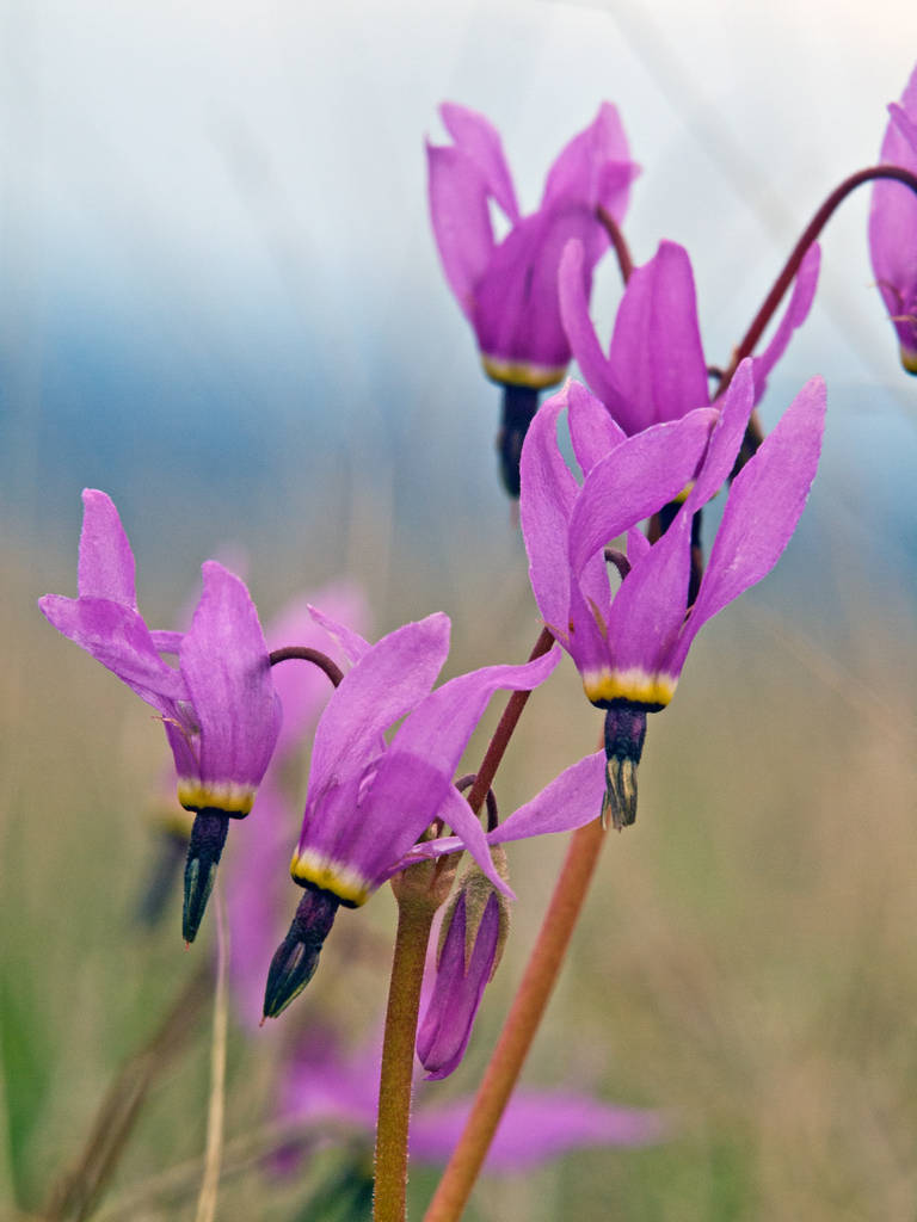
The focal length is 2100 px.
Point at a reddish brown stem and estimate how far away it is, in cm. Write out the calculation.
Position in the image: (505, 730)
Opposite edges: (473, 809), (549, 628)
Size in pixels = √((549 − 473)² + (809 − 628)²) = 196 px
Real size ≈ 1.0 cm
Distance = focal length × real size / size in pixels = 2100 × 1.0 / 196 = 10.7 cm
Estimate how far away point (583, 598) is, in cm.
10.8
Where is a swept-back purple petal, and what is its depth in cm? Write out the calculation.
Position in the image: (761, 510)
Opposite edges: (679, 664), (822, 383)
Size in pixels = √((822 − 679)² + (664 − 383)²) = 315 px
Real size ≈ 1.6 cm
Distance = focal length × real size / size in pixels = 2100 × 1.6 / 315 = 10.7 cm
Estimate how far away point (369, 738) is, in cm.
10.4
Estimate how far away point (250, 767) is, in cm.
10.6
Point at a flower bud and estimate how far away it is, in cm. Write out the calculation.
Position in the image: (463, 968)
Opposite edges: (431, 1078), (496, 849)
Size in pixels = √((496 − 431)² + (1078 − 849)²) = 238 px
Real size ≈ 1.2 cm
Distance = focal length × real size / size in pixels = 2100 × 1.2 / 238 = 10.6 cm
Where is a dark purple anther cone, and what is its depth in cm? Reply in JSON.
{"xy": [300, 950], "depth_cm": 10.5}
